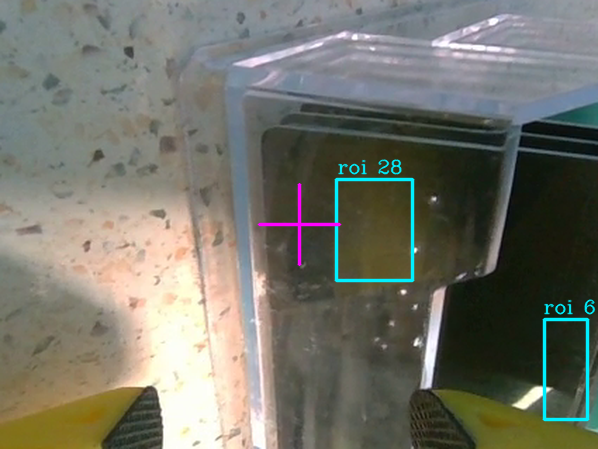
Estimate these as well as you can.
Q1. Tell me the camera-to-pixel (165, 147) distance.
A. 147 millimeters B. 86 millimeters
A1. B. 86 millimeters

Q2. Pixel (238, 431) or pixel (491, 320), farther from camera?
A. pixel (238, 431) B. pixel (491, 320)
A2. A. pixel (238, 431)

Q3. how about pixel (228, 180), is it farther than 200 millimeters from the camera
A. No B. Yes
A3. A. No

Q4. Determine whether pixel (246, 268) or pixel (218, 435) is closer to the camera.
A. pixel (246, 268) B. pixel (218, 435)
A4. A. pixel (246, 268)

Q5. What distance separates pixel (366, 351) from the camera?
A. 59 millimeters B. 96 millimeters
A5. B. 96 millimeters

